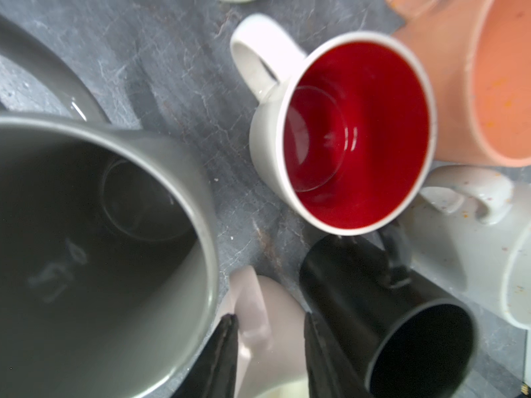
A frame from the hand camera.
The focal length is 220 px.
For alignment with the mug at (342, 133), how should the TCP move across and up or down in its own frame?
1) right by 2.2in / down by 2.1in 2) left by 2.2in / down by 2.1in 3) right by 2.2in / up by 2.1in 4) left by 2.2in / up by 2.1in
3

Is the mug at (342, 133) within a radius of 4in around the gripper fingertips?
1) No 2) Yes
1

